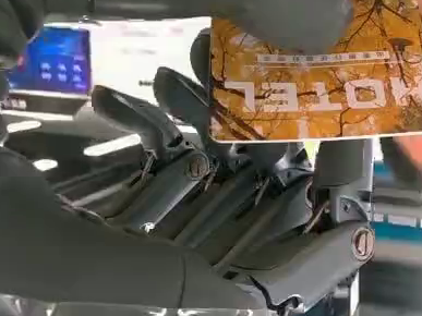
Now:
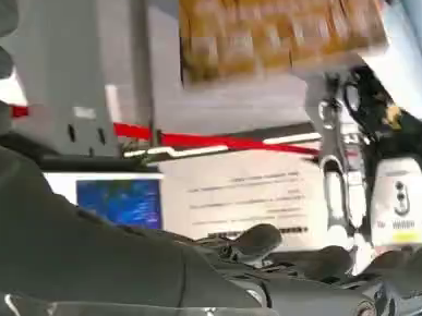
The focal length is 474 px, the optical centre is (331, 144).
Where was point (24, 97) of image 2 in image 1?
out of view
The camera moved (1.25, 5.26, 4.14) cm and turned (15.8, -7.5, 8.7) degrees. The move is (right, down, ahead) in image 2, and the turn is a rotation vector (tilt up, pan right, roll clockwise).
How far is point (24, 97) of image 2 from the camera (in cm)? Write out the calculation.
In image 1: out of view, so can't triangulate
Depth ≈ 128.9 cm
